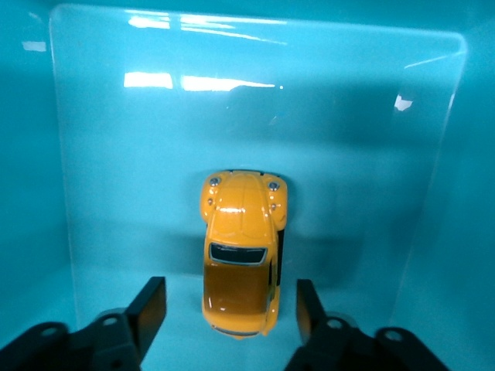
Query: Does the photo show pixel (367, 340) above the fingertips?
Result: no
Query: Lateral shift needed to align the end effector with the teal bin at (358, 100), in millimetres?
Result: 68 millimetres to the right
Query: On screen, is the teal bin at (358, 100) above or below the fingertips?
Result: above
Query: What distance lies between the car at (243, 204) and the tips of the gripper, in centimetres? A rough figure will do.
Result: 5 centimetres
